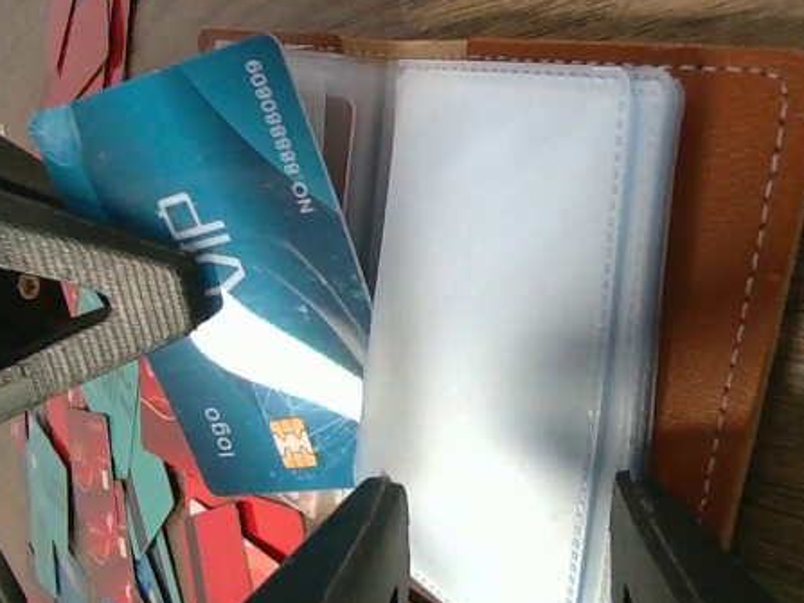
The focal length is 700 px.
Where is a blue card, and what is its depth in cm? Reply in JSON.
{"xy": [195, 157], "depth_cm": 12.5}
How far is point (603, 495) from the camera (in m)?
0.10
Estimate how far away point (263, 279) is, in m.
0.13
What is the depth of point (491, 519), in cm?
11.7
